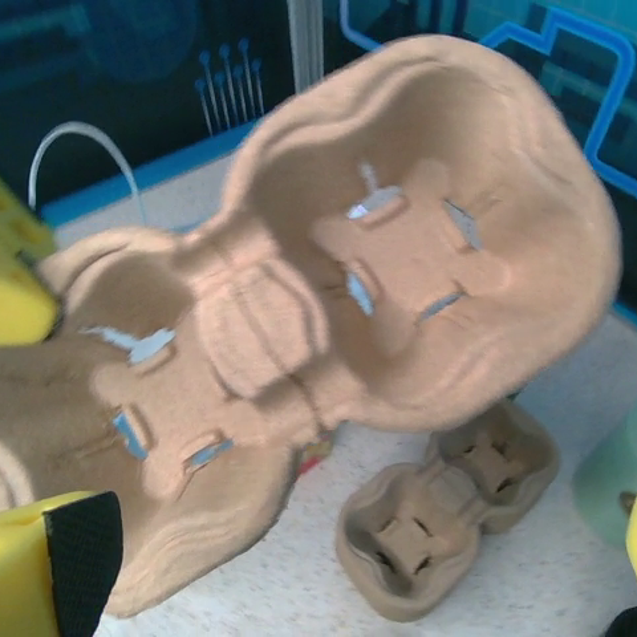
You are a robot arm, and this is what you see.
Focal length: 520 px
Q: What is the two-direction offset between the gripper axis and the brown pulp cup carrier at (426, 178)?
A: right by 2.1 centimetres, up by 3.7 centimetres
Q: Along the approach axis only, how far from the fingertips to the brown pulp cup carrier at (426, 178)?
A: 11.9 centimetres
